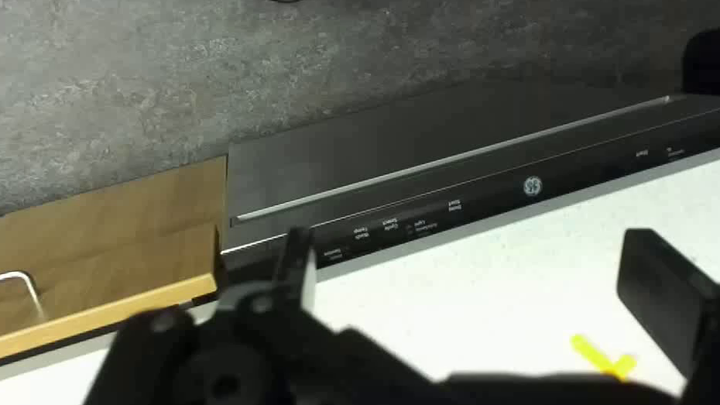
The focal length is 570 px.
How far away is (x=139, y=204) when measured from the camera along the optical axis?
0.961m

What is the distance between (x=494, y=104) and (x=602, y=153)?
1.151ft

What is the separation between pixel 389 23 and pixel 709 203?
0.903 metres

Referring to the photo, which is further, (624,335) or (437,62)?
(437,62)

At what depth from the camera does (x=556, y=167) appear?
0.596 meters

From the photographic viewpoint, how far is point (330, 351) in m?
0.095

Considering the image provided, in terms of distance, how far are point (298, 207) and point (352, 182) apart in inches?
3.38

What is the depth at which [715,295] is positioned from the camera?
4.91 inches

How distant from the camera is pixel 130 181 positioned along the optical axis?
3.823ft

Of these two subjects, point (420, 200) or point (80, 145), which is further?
point (80, 145)

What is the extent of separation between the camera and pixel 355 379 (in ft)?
0.291

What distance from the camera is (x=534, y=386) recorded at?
0.317 feet

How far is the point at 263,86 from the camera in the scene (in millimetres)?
1298

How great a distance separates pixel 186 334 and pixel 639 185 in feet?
1.735

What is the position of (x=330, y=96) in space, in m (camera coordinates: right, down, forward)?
(-0.071, -0.252, 1.335)

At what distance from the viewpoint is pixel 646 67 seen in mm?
1480

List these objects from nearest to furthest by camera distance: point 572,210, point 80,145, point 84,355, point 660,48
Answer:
point 84,355, point 572,210, point 80,145, point 660,48

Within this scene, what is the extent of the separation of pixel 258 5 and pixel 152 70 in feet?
0.910

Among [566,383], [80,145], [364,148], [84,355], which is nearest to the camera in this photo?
[566,383]

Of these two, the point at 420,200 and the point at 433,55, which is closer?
the point at 420,200

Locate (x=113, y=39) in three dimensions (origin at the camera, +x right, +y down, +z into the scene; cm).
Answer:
(-53.4, -35.4, 120.9)

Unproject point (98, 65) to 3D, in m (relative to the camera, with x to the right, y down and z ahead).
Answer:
(-0.568, -0.298, 1.217)

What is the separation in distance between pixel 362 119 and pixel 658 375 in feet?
2.283
